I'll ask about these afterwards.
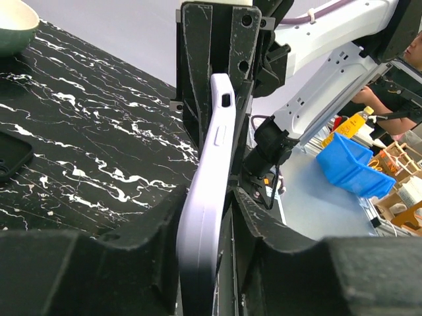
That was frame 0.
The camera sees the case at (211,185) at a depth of 8.8 centimetres.
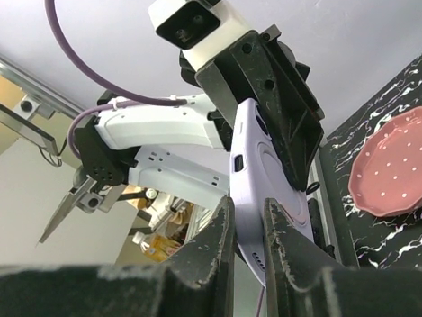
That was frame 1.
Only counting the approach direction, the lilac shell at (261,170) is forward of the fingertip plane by 3.5 centimetres.
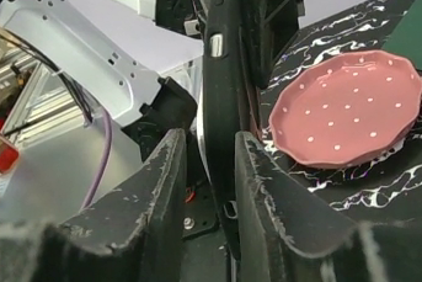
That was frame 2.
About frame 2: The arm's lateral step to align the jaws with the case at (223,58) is 0.5 centimetres to the right.
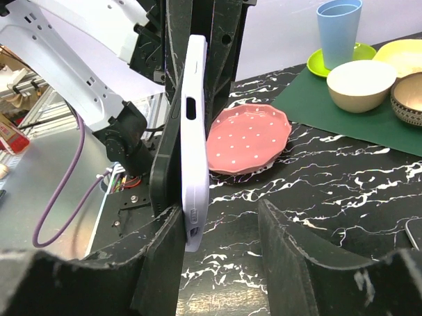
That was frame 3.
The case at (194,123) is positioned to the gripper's left.
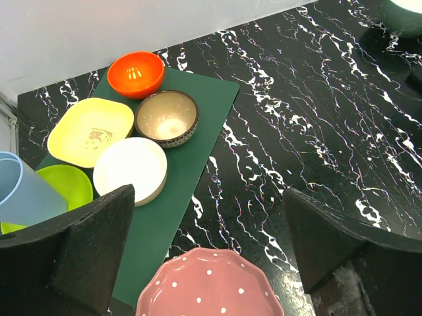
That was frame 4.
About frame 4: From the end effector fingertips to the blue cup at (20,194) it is 29.7 centimetres.
